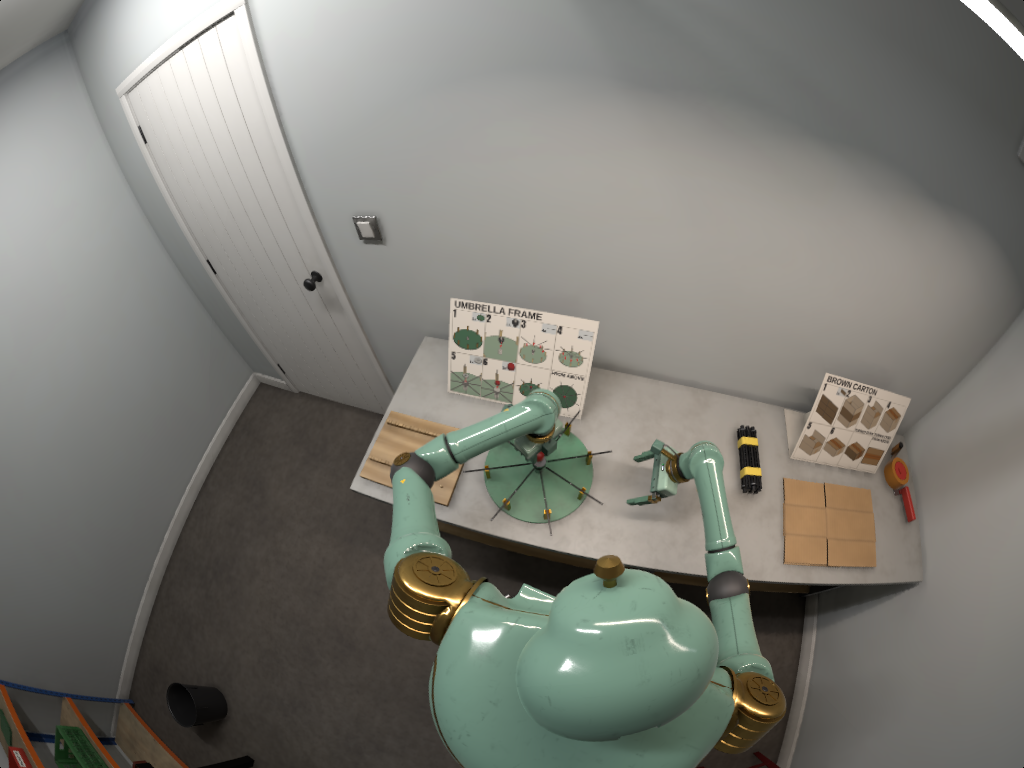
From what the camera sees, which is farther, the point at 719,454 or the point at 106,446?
the point at 106,446

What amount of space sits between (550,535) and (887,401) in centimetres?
115.4

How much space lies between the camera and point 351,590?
1541 mm

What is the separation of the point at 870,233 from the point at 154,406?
9.749 feet

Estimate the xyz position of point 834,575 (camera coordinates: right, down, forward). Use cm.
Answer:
(95.7, 56.9, 75.8)

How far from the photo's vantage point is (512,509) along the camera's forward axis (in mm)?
969

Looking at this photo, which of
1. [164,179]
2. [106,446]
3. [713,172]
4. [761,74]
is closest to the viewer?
[761,74]

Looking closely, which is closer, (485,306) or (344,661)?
(485,306)

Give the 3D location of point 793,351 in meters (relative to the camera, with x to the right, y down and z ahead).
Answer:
(0.840, -0.097, 0.935)

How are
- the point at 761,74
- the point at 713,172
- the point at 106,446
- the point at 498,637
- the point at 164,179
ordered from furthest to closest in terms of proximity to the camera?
the point at 106,446 → the point at 164,179 → the point at 713,172 → the point at 761,74 → the point at 498,637

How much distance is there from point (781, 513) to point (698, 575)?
0.335m

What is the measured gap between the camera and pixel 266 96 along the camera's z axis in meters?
0.671

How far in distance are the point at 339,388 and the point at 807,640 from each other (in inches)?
110.38

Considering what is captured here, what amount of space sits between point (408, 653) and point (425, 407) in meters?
1.153

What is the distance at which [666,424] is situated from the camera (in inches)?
43.30

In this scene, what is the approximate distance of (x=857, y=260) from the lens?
2.089ft

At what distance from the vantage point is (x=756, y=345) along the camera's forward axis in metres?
0.971

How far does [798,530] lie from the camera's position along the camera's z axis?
2.795ft

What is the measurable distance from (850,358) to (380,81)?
148.3cm

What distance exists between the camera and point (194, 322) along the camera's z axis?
5.472 feet

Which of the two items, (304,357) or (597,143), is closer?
(597,143)

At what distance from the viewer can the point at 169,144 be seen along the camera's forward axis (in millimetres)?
820

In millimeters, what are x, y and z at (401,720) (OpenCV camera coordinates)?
(-483, 1470, 1180)
